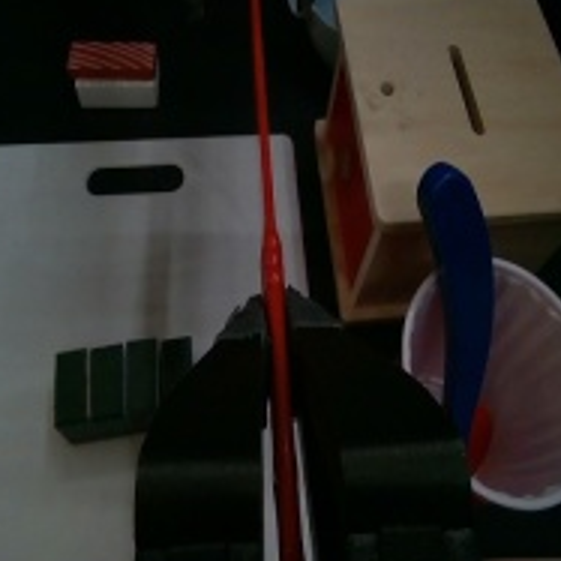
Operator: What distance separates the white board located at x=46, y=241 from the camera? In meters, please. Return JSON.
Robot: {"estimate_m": 0.363}
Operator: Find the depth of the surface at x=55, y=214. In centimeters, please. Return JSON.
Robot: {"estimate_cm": 37.3}
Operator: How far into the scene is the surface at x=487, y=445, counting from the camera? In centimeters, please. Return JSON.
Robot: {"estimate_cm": 31.4}
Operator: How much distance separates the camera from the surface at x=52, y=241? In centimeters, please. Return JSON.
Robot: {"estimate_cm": 36.4}
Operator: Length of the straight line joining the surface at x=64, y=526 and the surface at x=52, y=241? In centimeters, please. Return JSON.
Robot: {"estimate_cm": 16.4}
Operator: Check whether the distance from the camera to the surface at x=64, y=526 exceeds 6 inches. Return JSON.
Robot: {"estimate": true}
